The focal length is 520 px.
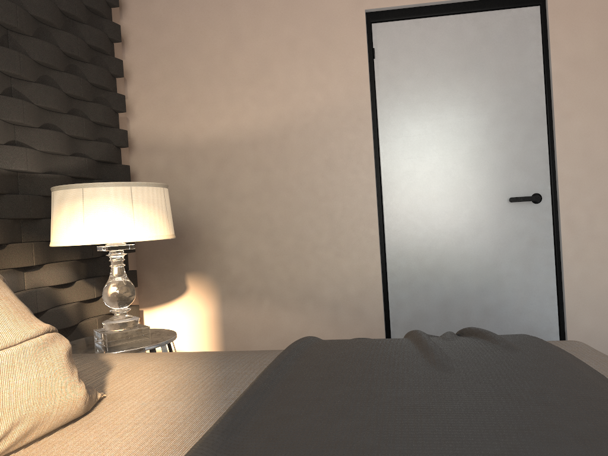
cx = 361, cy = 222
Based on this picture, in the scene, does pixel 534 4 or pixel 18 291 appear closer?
pixel 18 291

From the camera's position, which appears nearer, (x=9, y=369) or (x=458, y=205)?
(x=9, y=369)

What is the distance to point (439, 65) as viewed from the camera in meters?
2.97

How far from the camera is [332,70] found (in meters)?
2.99

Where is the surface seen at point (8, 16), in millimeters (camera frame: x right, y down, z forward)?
(-1443, -843, 2137)

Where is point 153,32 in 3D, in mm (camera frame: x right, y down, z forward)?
(-1240, -1136, 3116)

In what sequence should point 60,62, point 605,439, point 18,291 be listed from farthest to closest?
1. point 60,62
2. point 18,291
3. point 605,439

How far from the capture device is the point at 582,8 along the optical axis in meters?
2.82

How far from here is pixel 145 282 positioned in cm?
315

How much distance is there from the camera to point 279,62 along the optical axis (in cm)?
303

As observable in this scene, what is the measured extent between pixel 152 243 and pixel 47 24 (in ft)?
4.21

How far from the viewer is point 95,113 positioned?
8.86ft

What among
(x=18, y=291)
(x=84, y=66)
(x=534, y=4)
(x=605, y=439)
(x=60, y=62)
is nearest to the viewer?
(x=605, y=439)

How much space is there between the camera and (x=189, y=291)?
3116 millimetres

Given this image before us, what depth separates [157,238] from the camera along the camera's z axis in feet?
6.69

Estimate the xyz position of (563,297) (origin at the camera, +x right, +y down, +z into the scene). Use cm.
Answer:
(112, 41, 290)

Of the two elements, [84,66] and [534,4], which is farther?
[534,4]

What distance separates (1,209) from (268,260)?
4.43 ft

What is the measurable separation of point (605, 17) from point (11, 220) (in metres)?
3.02

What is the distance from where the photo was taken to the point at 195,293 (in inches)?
122

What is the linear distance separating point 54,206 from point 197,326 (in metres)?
1.34

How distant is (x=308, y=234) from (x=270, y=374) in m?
2.13

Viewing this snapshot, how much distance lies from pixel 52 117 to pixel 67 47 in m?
0.37
